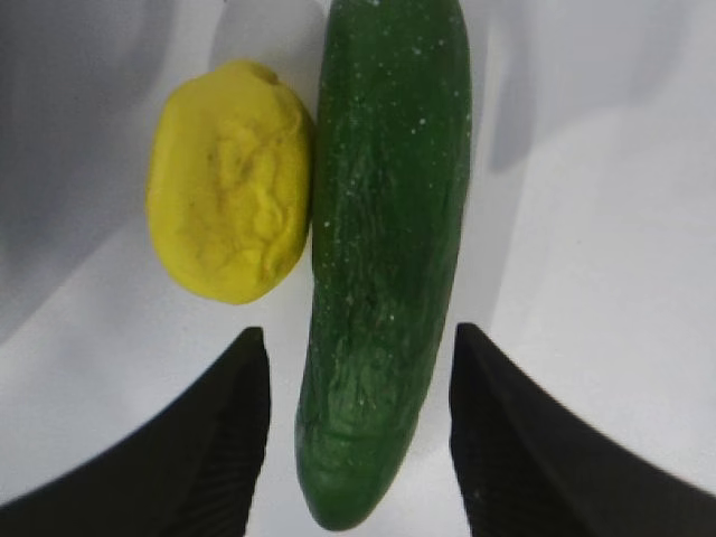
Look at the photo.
### If a robot sorting these two by position mixed up its rule and ordered them left-to-right instead of right-to-left, which comes first, the lemon or the cucumber? Answer in JSON.
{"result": "the lemon"}

### A hand sweeping in sideways from the right side of the frame would come level with which one first, the cucumber or the lemon? Answer in JSON.
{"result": "the cucumber"}

